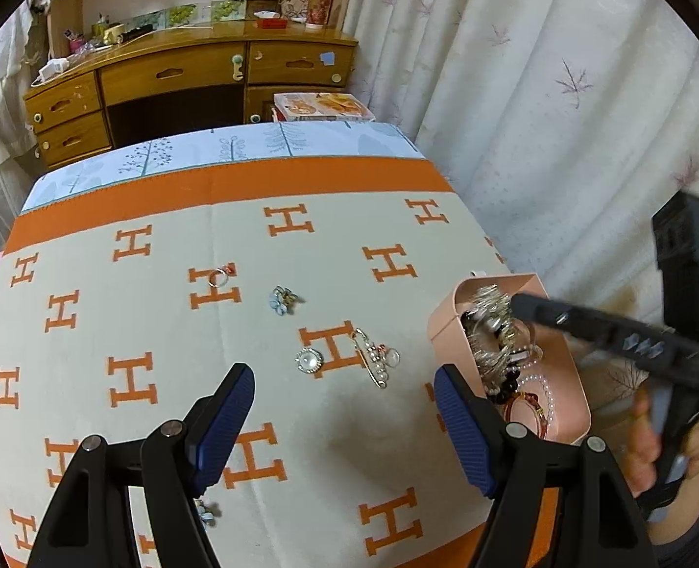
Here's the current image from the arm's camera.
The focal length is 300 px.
Depth comparison between the peach box located at (563, 376) and the wooden desk located at (186, 82): which is farther? Return JSON.
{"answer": "wooden desk"}

Depth comparison between the pearl safety-pin brooch located at (375, 357) and pixel (170, 163): which is farther? Return JSON.
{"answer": "pixel (170, 163)"}

Depth comparison between the blanket located at (147, 302) and the curtain located at (539, 82): which is farther? Return JSON.
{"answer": "curtain"}

Depth comparison between the round pearl brooch located at (309, 361) and pixel (231, 503): which is farther? Return JSON.
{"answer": "round pearl brooch located at (309, 361)"}

Depth comparison between pixel (162, 160) and pixel (216, 60): which is farther? Return JSON.
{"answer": "pixel (216, 60)"}

Camera-to-pixel (366, 256) range (cm)? Return JSON.
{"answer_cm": 30.5}

